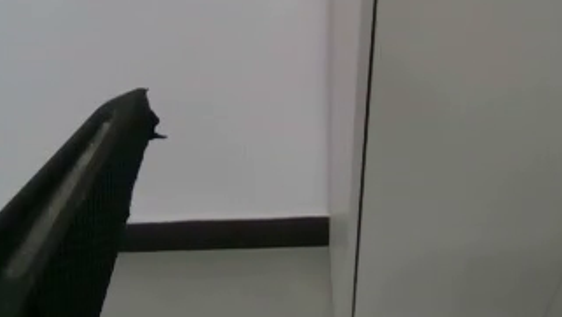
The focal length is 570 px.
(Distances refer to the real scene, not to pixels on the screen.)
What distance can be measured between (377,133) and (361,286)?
189 mm

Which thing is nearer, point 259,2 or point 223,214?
point 259,2

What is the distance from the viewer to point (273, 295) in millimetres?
777

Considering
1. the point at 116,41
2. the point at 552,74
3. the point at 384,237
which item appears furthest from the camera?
the point at 116,41

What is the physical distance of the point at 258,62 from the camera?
63.4 centimetres

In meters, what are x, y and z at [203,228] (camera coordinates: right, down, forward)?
(-0.105, 0.095, 0.798)

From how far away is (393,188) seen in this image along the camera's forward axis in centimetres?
45.5

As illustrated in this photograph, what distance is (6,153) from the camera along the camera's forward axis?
715 mm

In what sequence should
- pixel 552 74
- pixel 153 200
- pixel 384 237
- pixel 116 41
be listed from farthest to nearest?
pixel 153 200 > pixel 116 41 > pixel 384 237 > pixel 552 74

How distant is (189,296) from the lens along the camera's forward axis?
2.556ft

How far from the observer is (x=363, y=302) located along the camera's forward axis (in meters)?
0.562

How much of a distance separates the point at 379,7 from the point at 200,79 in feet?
1.112

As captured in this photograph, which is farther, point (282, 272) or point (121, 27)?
point (282, 272)

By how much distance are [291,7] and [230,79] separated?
112mm

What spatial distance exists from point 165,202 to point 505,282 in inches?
17.16

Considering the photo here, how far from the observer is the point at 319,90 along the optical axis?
2.158ft

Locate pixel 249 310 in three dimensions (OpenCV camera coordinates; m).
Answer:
(-0.041, 0.198, 0.763)

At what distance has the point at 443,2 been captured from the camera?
0.345m

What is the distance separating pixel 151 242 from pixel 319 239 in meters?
0.232

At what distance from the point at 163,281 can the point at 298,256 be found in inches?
7.28

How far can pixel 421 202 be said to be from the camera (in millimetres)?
467

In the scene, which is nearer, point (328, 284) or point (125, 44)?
point (125, 44)

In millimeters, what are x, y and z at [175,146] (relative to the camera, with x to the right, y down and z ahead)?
(-128, -16, 711)
